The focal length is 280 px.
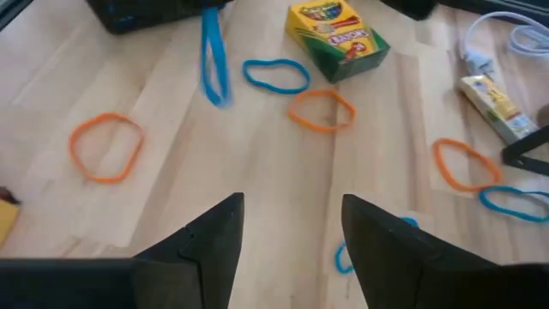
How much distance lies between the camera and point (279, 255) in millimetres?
204

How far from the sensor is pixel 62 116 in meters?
0.232

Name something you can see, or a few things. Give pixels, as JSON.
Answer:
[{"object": "blue rubber band", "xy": [212, 67]}]

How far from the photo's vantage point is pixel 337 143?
258 mm

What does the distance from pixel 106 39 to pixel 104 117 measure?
0.325 ft

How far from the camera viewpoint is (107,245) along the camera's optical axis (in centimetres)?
19.1

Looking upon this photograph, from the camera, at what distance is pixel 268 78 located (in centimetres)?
28.4

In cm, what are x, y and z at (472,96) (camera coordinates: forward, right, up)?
(30.2, 21.9, 6.5)

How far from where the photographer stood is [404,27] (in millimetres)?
361

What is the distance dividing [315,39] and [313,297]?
0.239 m

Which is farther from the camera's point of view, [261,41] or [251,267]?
[261,41]

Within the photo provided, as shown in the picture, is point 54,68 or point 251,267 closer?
point 251,267

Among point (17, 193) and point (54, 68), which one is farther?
point (54, 68)

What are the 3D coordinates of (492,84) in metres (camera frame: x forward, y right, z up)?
(0.301, 0.241, 0.078)

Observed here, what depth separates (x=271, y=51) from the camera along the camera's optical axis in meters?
0.303

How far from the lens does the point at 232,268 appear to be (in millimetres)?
86

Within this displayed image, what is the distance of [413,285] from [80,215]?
0.716 feet

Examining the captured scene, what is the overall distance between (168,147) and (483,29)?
447 millimetres
